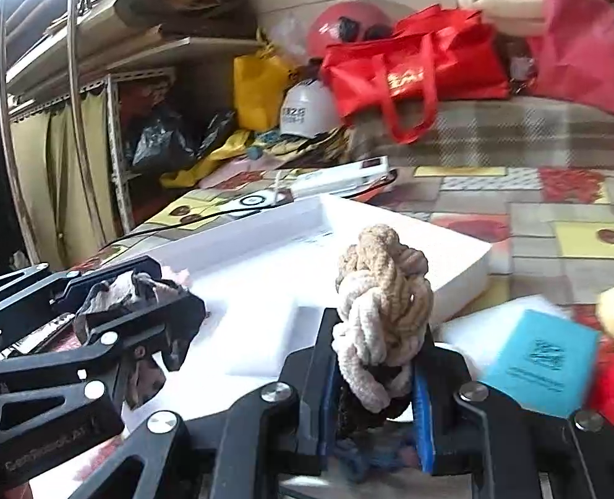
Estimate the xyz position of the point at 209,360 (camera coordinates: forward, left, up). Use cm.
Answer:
(27.3, 7.5, -8.3)

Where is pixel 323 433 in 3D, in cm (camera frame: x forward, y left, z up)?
(7.4, -0.2, -3.9)

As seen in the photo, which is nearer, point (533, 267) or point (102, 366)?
point (102, 366)

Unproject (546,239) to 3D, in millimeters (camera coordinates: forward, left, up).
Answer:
(360, -262, 7)

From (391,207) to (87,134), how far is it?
3.505ft

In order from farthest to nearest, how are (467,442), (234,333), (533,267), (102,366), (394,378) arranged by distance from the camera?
(533,267), (234,333), (102,366), (394,378), (467,442)

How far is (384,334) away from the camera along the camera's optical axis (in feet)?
0.281

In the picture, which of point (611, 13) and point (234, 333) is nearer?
point (234, 333)

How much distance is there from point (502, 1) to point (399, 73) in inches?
11.80

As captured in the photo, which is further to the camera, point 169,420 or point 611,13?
point 611,13

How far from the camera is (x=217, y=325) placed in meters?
0.311

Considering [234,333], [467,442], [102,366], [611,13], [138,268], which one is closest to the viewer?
[467,442]

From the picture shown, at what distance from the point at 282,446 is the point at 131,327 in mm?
95

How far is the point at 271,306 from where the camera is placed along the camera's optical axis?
295 mm

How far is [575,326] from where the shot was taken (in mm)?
164

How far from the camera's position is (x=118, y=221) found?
3.822 ft

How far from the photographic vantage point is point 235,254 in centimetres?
43.3

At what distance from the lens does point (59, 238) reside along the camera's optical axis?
1.423 metres

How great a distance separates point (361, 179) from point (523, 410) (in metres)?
0.487

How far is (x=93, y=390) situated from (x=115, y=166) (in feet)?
3.801

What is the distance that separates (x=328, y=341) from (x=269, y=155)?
962 mm

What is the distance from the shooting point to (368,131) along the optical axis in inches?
32.20

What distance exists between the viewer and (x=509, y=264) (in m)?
0.336
